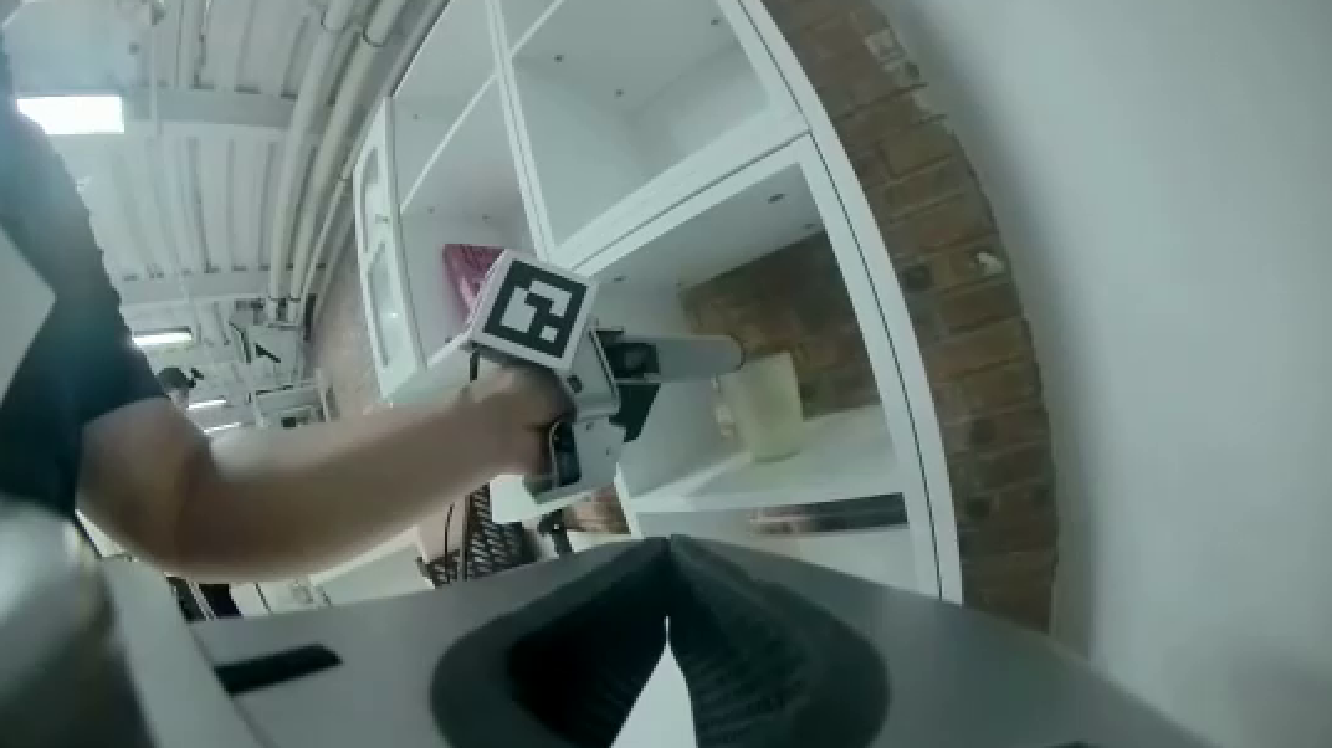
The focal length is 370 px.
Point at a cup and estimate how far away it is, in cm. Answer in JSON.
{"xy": [766, 406], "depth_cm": 34.1}
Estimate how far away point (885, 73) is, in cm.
43.4
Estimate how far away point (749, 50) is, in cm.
24.1
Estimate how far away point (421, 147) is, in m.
0.683
